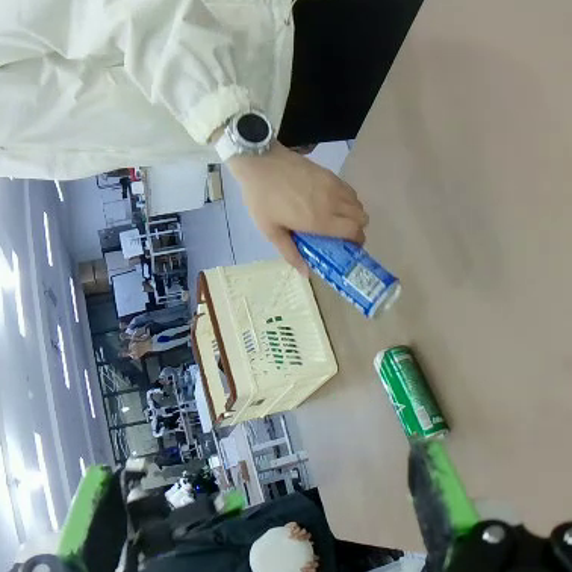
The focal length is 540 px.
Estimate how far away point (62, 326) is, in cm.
476.1
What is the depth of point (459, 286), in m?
0.58
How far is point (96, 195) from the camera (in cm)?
505.8
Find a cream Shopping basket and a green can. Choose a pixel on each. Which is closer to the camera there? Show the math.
Cream Shopping basket: pixel (268, 336), depth: about 98.8 cm
Green can: pixel (412, 392), depth: about 68.0 cm
Depths: 68.0 < 98.8
Closer to the camera: green can
